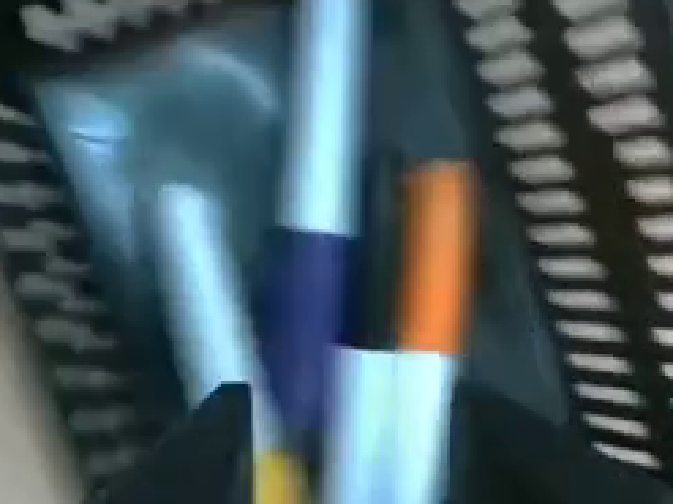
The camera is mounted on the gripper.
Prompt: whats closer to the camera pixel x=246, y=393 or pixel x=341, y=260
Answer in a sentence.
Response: Between pixel x=246, y=393 and pixel x=341, y=260, the lens is nearest to pixel x=246, y=393.

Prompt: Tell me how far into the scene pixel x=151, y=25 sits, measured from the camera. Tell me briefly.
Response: The z-distance from the camera to pixel x=151, y=25 is 15.6 cm.

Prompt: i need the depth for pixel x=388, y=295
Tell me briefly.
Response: From the lens, pixel x=388, y=295 is about 17.2 cm away.

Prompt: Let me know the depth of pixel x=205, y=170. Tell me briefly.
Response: The camera's distance to pixel x=205, y=170 comes out to 16.9 cm.

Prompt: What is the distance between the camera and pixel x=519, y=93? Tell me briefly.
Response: The distance between the lens and pixel x=519, y=93 is 17.8 cm.

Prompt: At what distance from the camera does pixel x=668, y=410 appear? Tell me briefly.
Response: The distance from the camera to pixel x=668, y=410 is 17.4 cm.

